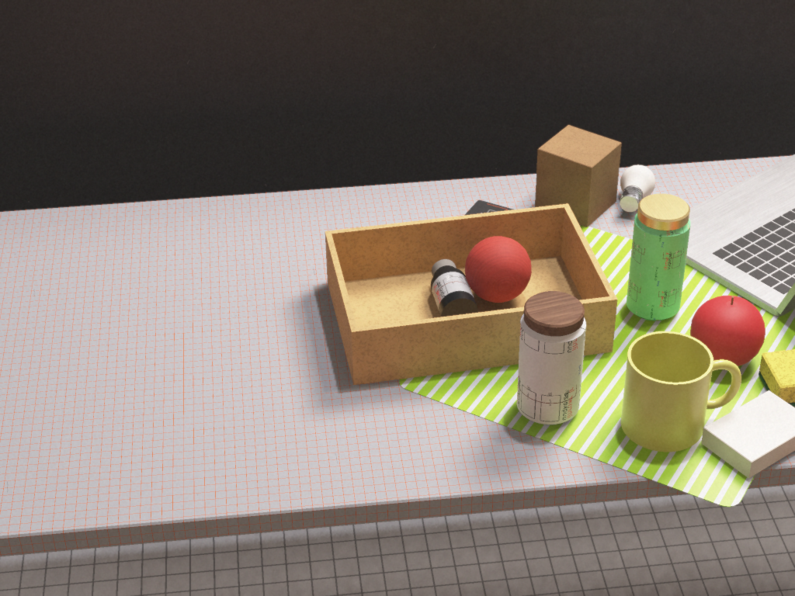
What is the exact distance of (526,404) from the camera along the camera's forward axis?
1585 millimetres

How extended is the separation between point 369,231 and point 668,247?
35.4cm

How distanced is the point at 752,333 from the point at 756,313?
0.090 feet

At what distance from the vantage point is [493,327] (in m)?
1.64

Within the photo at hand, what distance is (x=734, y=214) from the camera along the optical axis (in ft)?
6.23

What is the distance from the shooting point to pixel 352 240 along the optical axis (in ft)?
5.81

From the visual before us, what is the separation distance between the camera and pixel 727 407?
63.54 inches

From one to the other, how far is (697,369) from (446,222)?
372mm

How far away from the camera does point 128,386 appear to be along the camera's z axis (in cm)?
165.6

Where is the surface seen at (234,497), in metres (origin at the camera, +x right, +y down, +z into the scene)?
(-0.166, 0.204, 1.512)

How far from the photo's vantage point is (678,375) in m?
1.60

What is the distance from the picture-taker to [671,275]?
66.77 inches

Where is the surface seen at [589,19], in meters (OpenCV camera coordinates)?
(0.271, -0.393, 2.087)

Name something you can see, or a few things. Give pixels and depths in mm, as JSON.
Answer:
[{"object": "bulb", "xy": [636, 186], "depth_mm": 1914}, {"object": "jar", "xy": [658, 257], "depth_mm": 1679}]

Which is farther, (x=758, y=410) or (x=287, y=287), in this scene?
(x=287, y=287)

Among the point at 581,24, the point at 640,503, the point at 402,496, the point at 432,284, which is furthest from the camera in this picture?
the point at 640,503

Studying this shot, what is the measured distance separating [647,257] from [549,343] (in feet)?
0.75

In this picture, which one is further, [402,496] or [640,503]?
[640,503]
